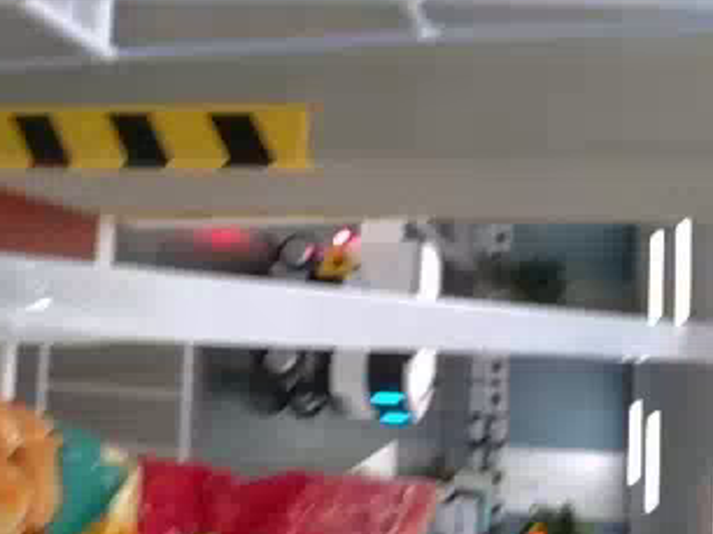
Guess how far the surface at x=26, y=94 is from the lens. In metres, please. Just the number.
Answer: 1.60
I need to know: is the surface at x=558, y=155 nearer the camera than the surface at x=236, y=262 is? (yes/no)
Answer: yes
Estimate the distance that separates the surface at x=558, y=155 and the surface at x=387, y=497. In metres, please. Just the number.
Answer: 1.11
I'd like to know how much farther the surface at x=387, y=497 is than the surface at x=196, y=306 from where the camera is. In metres, please. Just the number.
Answer: 0.17
